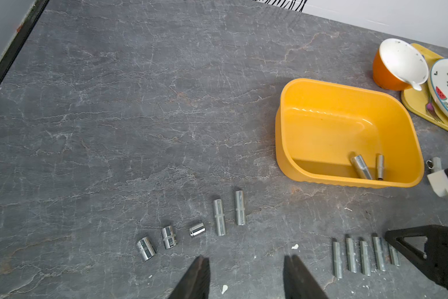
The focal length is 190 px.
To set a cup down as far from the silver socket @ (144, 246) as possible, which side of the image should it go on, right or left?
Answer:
Right.
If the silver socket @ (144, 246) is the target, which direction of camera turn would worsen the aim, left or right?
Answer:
Right.
